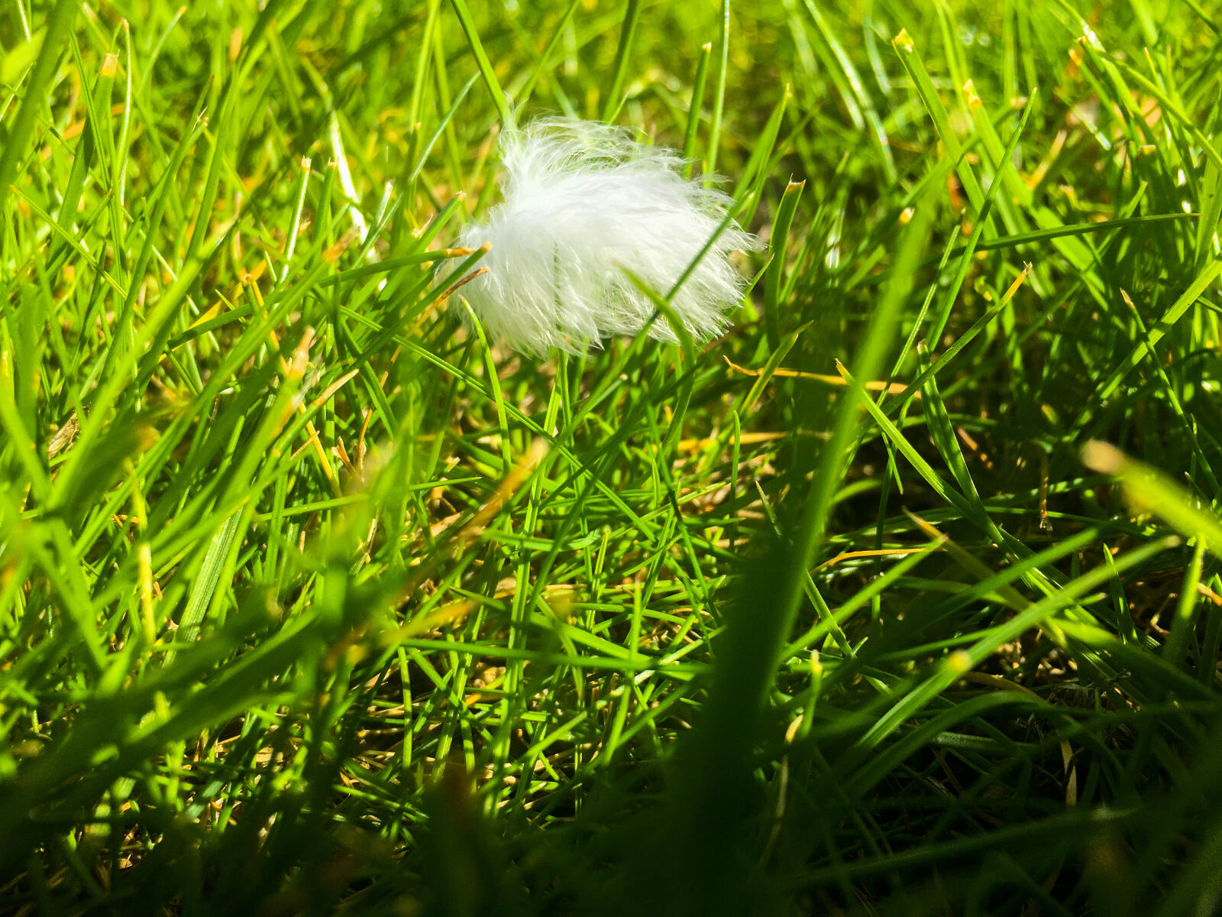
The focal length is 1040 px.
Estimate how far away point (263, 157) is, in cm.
18.4
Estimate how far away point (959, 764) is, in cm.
12.8
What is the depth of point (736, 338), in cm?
16.8
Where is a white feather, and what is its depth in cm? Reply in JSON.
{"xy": [598, 238], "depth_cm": 13.5}
